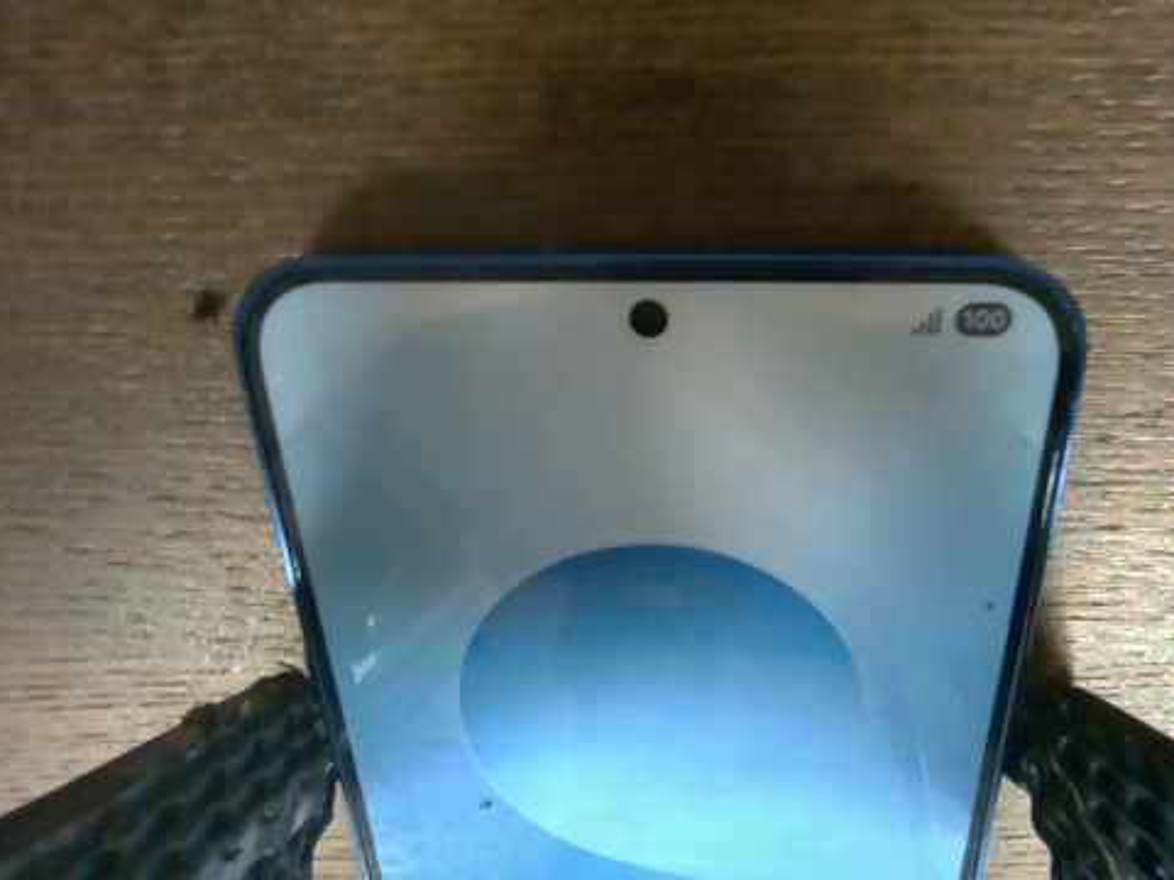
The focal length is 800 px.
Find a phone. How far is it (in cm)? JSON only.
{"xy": [664, 480], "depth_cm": 7.6}
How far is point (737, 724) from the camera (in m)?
0.088
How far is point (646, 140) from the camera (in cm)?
7.2
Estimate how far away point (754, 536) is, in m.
0.079
